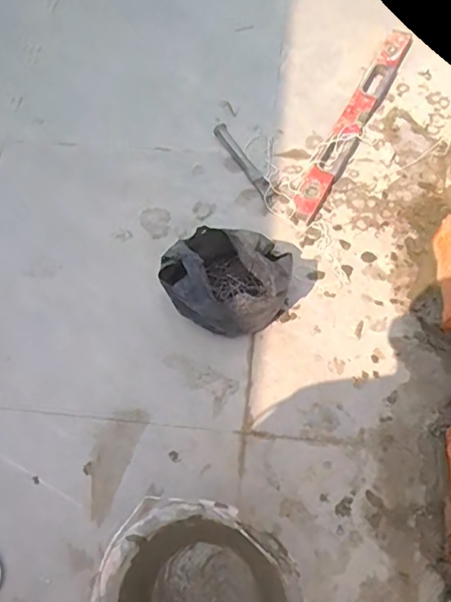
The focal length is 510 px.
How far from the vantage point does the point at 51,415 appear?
0.850 metres

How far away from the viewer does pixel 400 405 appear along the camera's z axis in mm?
841

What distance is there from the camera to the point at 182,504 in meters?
0.643

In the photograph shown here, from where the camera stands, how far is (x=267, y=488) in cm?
79.4

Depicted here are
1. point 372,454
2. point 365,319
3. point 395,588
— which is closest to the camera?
point 395,588

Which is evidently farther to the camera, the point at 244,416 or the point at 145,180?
the point at 145,180

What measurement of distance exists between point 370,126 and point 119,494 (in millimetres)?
896

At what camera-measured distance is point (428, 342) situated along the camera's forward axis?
88.5cm

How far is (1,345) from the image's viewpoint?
908 millimetres

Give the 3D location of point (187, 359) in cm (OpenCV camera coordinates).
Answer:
(-6.6, 10.2, 88.0)

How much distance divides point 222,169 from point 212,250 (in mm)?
261

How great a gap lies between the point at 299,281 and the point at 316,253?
7.2cm

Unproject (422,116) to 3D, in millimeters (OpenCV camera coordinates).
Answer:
(433, -404, 1124)

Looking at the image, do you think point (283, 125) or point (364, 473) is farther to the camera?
point (283, 125)

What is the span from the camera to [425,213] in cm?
99.9

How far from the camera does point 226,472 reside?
0.805 metres

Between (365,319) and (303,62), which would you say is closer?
(365,319)

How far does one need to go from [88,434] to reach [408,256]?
0.665m

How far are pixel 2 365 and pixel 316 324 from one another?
567 mm

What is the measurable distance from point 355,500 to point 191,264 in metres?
0.446

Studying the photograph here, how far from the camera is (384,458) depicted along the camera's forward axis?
0.803m

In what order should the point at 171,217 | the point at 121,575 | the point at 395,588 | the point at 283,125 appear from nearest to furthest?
the point at 121,575
the point at 395,588
the point at 171,217
the point at 283,125

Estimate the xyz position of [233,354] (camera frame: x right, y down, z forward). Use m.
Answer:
(0.015, 0.094, 0.887)
